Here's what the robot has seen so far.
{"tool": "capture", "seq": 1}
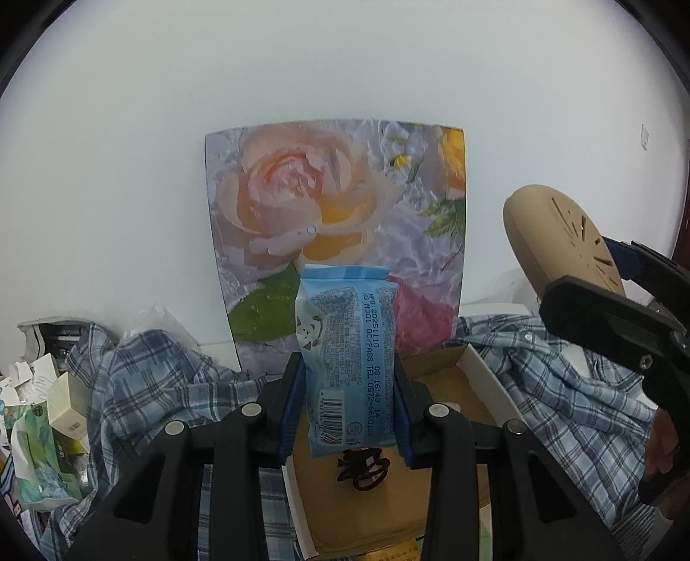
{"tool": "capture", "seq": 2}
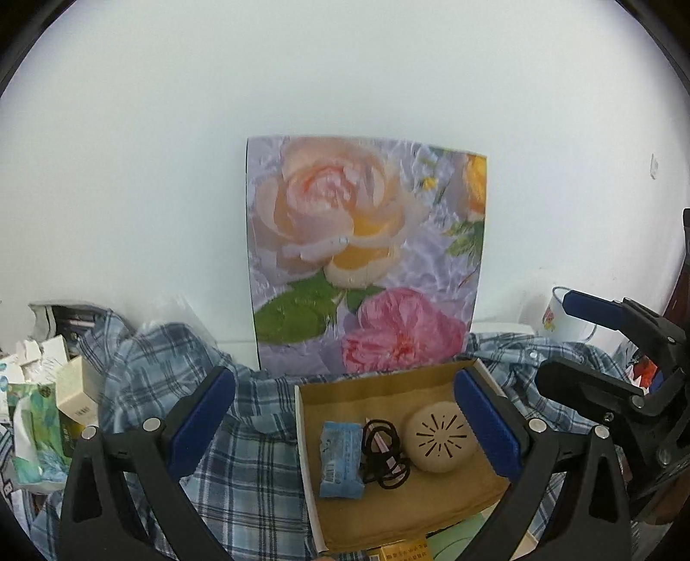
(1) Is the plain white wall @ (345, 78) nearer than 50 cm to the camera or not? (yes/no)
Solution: Yes
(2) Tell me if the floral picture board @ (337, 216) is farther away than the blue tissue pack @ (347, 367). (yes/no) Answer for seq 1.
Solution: Yes
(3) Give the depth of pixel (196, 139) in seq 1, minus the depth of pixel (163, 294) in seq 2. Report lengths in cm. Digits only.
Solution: -10.1
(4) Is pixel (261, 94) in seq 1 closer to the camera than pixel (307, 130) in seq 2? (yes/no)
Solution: Yes
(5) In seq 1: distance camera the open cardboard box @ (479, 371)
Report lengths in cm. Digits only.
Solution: 28.2
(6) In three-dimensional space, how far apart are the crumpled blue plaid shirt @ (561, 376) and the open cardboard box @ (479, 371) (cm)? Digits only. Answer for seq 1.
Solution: 13.9
